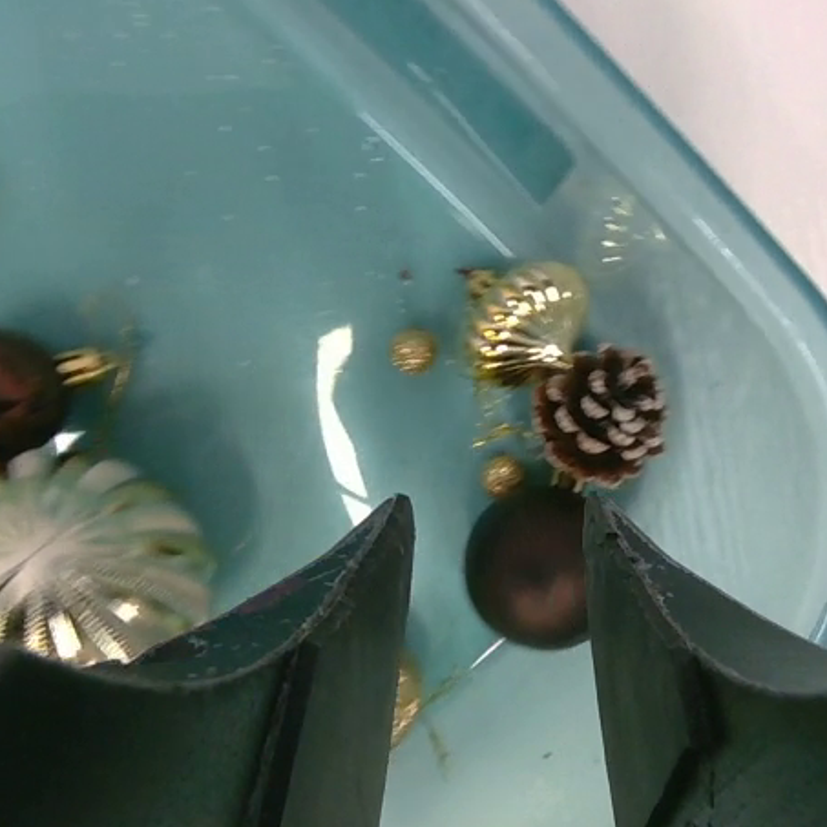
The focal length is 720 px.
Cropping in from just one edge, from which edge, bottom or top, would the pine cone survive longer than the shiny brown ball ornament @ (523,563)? bottom
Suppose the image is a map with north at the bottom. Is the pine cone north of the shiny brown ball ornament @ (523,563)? no
